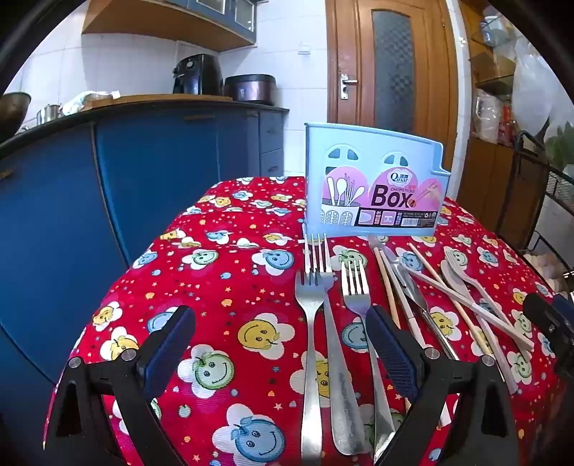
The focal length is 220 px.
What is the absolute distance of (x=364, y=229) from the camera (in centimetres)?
25.2

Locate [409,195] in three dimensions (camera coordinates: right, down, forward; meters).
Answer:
(0.148, -0.058, 0.225)

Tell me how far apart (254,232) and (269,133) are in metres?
1.060

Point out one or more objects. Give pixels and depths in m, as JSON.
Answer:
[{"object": "red smiley tablecloth", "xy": [222, 286], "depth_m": 0.186}, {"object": "metal knife", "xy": [412, 290], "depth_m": 0.172}, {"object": "pale blue utensil box", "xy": [373, 186], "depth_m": 0.221}]

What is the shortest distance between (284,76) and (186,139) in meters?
1.030

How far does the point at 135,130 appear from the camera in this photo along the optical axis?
0.394m

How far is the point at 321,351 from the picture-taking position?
0.450ft

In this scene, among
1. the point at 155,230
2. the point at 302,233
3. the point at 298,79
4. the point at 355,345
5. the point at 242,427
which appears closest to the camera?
the point at 242,427

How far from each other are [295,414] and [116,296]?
0.192 metres

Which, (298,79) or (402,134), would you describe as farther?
(298,79)

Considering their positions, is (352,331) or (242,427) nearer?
(242,427)

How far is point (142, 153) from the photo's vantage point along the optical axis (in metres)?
0.438

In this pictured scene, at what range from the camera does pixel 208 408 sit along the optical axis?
0.323ft

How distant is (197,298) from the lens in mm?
175

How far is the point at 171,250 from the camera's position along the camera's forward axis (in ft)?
0.771

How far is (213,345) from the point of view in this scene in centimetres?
13.7

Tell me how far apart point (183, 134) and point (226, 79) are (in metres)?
0.764

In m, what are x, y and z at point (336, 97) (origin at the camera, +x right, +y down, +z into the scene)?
(0.339, -0.931, 1.138)
